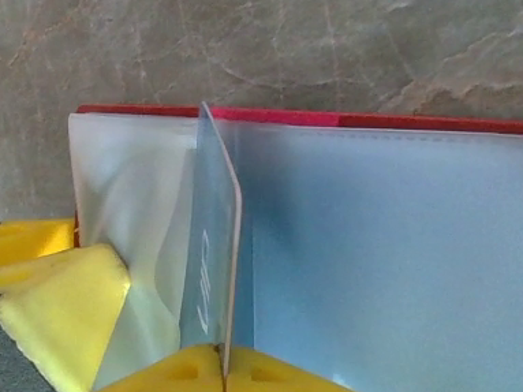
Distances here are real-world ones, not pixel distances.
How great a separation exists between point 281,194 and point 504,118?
0.041 m

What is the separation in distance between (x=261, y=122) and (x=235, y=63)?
0.81 inches

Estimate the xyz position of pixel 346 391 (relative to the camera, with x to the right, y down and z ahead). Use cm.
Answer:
(1.2, 2.7, 7.6)

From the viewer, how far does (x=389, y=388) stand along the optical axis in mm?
91

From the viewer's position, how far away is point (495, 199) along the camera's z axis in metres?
0.072

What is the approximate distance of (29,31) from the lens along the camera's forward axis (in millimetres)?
203

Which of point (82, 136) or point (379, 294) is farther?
point (82, 136)

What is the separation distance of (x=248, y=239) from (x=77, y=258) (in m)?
0.055

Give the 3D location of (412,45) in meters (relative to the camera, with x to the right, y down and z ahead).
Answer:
(0.025, -0.025, 0.090)

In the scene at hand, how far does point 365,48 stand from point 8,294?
9.4 centimetres

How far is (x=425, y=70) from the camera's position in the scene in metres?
0.089

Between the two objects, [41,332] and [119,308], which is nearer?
[41,332]

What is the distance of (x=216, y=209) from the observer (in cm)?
11.7

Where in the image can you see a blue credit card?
(218, 246)

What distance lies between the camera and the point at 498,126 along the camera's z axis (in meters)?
0.082

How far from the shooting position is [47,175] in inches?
8.16

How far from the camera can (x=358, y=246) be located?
9.2 cm

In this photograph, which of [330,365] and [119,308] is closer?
[330,365]
